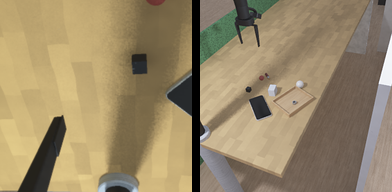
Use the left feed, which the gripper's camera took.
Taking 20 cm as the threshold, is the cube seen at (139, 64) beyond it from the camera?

Yes

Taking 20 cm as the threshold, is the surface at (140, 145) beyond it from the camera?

Yes

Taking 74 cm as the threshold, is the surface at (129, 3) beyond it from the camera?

No

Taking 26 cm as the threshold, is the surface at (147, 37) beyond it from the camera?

Yes

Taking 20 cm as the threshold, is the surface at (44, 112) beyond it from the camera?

Yes

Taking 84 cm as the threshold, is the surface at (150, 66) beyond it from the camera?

No

